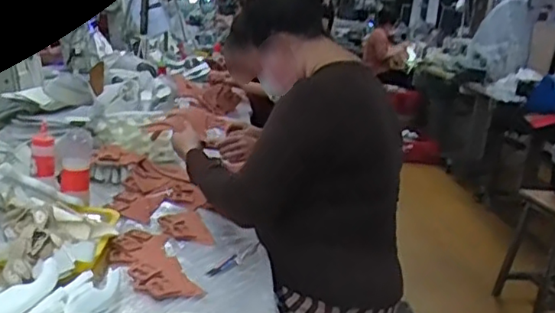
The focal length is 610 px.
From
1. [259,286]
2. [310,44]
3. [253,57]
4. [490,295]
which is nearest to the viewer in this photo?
[259,286]

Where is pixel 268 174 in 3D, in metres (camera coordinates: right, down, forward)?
(-0.018, 0.037, 1.220)

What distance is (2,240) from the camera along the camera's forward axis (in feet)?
3.378

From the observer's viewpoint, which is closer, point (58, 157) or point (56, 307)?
point (56, 307)

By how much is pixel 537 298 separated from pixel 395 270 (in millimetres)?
1592

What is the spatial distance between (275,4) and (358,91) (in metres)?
0.282

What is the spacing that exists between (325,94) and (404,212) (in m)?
1.539

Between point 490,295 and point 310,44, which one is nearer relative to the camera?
point 310,44

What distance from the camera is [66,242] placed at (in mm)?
1062

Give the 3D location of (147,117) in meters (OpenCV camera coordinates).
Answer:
(-0.367, -0.110, 1.713)

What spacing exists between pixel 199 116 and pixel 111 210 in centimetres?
29.8

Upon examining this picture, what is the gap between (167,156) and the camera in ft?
5.663

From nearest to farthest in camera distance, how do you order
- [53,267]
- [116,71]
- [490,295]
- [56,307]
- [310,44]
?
1. [56,307]
2. [53,267]
3. [310,44]
4. [116,71]
5. [490,295]

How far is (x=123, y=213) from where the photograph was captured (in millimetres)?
1309

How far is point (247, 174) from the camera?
1233 millimetres

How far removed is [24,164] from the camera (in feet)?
4.482

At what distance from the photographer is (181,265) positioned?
3.783 feet

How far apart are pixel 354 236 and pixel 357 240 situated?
0.012m

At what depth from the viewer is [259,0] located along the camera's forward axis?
1339mm

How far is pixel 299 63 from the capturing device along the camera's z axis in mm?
1291

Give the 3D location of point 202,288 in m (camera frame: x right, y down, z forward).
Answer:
(-0.130, 0.230, 1.052)

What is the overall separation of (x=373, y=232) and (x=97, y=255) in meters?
0.543

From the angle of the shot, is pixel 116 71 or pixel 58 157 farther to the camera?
pixel 116 71
